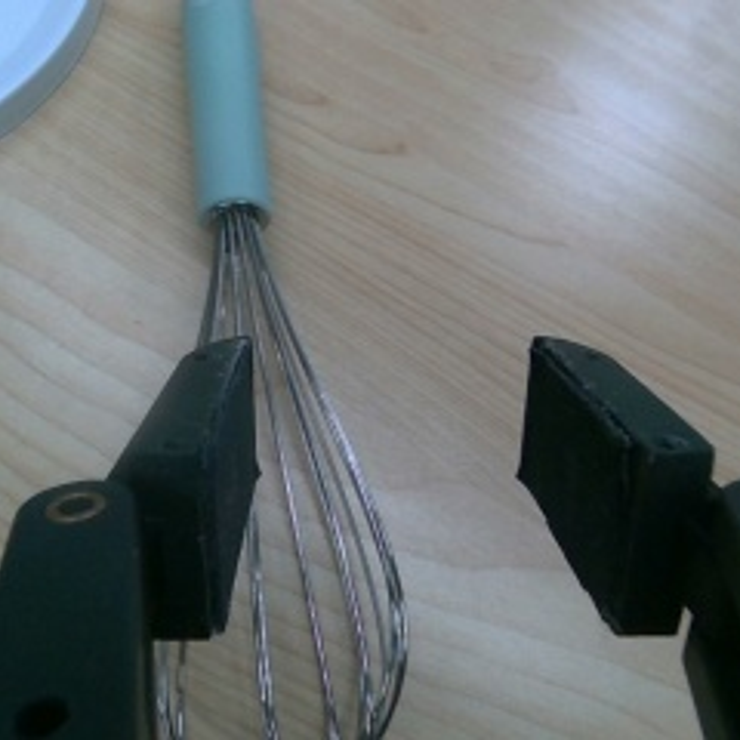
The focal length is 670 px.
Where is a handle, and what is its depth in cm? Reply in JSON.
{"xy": [220, 35], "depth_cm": 21.2}
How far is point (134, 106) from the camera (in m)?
0.224
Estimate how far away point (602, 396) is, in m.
0.084
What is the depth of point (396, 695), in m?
0.170
